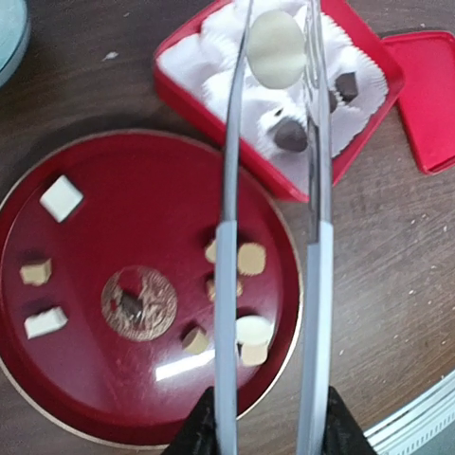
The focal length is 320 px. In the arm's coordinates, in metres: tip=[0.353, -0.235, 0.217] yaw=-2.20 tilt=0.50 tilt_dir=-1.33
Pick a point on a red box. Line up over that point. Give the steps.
Red box: at (172, 94)
Spot straight below the gripper: (196, 283)
Gap right in the image ≈ -0.026 m
Gap up in the image ≈ 0.159 m
Image right, in the arm's axes = (cos(yaw), sin(yaw)) = (cos(-2.20), sin(-2.20)) = (-0.589, -0.808)
Image up, in the arm's axes = (-sin(yaw), cos(yaw)) = (0.808, -0.589)
Move = gap right · image right + gap up · image up = -0.026 · (-0.589, -0.808) + 0.159 · (0.808, -0.589) = (0.144, -0.073) m
Goal = tip + move = (0.353, -0.235) + (0.144, -0.073) = (0.497, -0.308) m
Length of the move = √(0.144² + (-0.073)²) = 0.161 m
Lined up before moving (within 0.02 m)? 0.161 ≥ 0.02, so no
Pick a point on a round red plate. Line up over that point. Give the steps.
Round red plate: at (116, 389)
Spot straight below the gripper: (196, 283)
Gap right in the image ≈ -0.088 m
Gap up in the image ≈ -0.107 m
Image right, in the arm's axes = (cos(yaw), sin(yaw)) = (cos(-2.20), sin(-2.20)) = (-0.589, -0.808)
Image up, in the arm's axes = (-sin(yaw), cos(yaw)) = (0.808, -0.589)
Move = gap right · image right + gap up · image up = -0.088 · (-0.589, -0.808) + (-0.107) · (0.808, -0.589) = (-0.035, 0.134) m
Goal = tip + move = (0.353, -0.235) + (-0.035, 0.134) = (0.318, -0.101) m
Length of the move = √((-0.035)² + 0.134²) = 0.138 m
Lined up before moving (within 0.02 m)? 0.138 ≥ 0.02, so no
